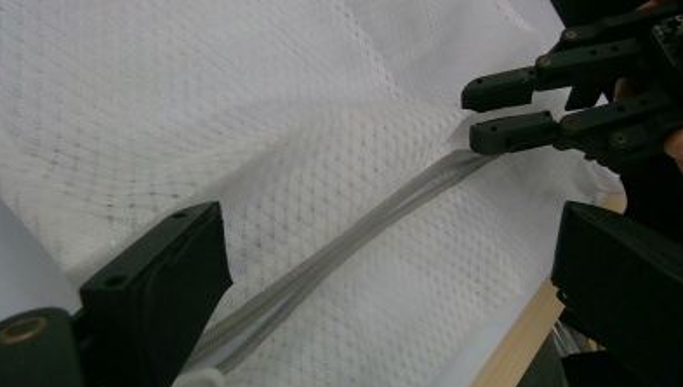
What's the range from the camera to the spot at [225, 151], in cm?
17 cm
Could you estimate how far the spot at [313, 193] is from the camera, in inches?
7 in
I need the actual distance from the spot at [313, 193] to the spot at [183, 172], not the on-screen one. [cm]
6 cm
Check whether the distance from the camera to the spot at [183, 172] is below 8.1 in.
yep
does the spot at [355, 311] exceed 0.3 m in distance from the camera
nope
